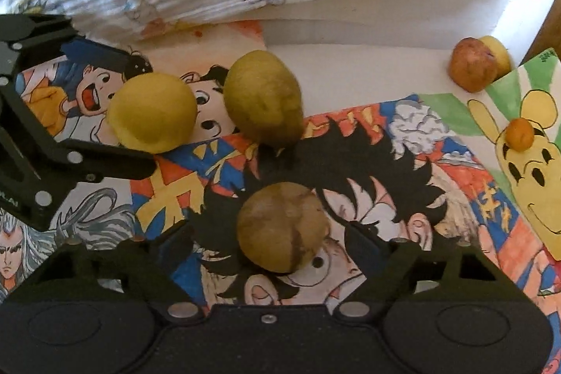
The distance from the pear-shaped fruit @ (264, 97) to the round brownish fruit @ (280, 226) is 8.2 centimetres.
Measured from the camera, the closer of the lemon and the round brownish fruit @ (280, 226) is the round brownish fruit.
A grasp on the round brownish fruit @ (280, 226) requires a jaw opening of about 4.5 centimetres.
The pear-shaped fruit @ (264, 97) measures 5.2 centimetres across.
